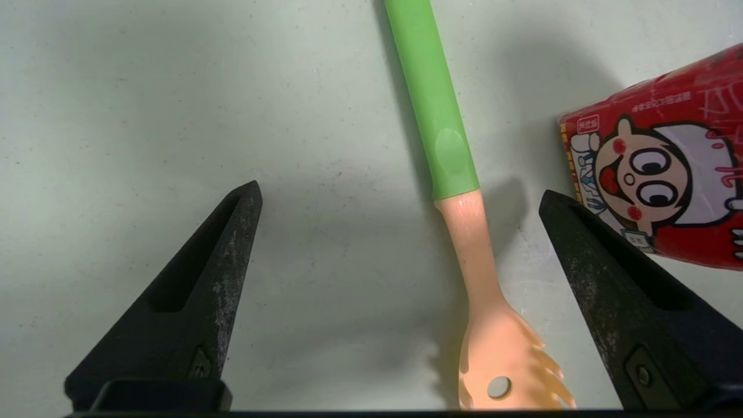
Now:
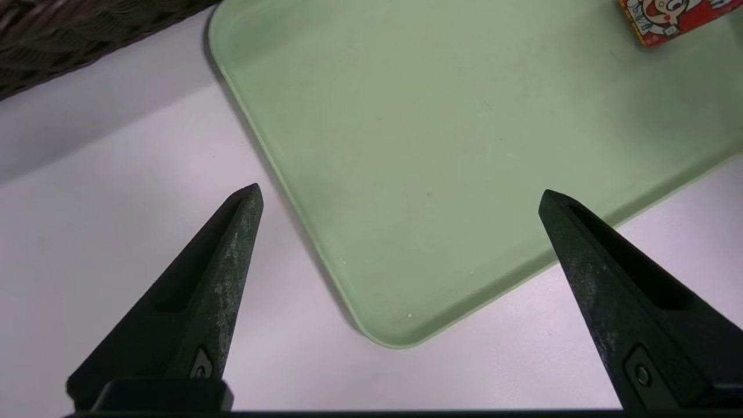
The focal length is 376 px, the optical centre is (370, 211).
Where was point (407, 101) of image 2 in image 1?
[35, 243]
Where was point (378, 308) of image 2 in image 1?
out of view
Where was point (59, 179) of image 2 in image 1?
out of view
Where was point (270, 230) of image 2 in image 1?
out of view
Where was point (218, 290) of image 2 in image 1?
on the gripper
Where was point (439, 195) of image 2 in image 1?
out of view
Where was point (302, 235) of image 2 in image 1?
out of view
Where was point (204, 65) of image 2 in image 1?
out of view
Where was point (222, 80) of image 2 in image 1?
out of view
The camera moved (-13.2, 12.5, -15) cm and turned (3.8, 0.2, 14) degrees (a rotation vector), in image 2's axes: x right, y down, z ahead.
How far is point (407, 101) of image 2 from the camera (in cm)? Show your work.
Same point in image 1: (35, 243)
Lens distortion: small
Corrected for the turn = (35, 243) rotated by (-3.8, -0.2, -14) degrees = (49, 350)
Disparity in x = 49 - 407 = -358 px
Pixels from centre = 49 - 370 = -321 px
Depth = (focal length · move right - pixels from centre · move ahead) / disparity = (376 · (-13.2) - (-321) · (-15)) / (-358) = (-4963.2 - 4815) / (-358) = -9778.2 / (-358) = 27.3 cm
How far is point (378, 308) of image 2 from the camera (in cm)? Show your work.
Same point in image 1: out of view, so can't triangulate
Estimated depth ≈ 26.6 cm
